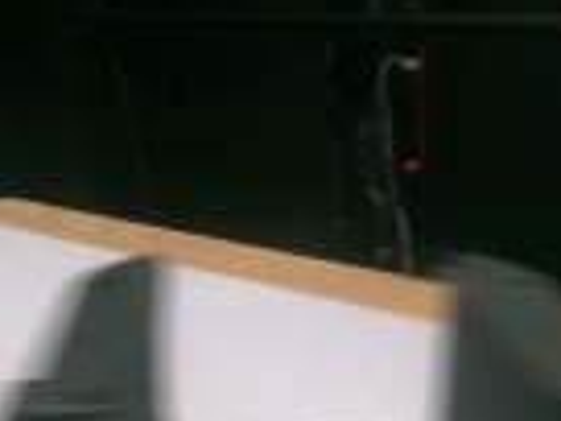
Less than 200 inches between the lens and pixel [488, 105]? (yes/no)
yes

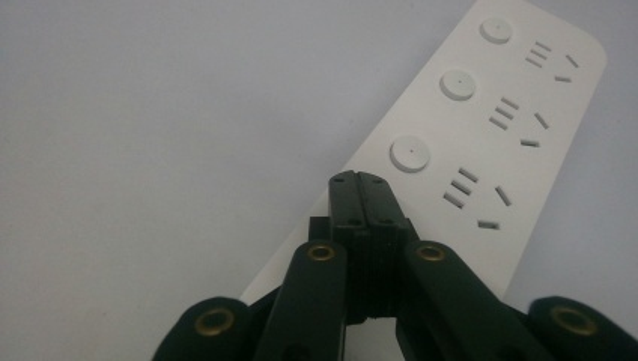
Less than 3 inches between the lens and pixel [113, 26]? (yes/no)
no

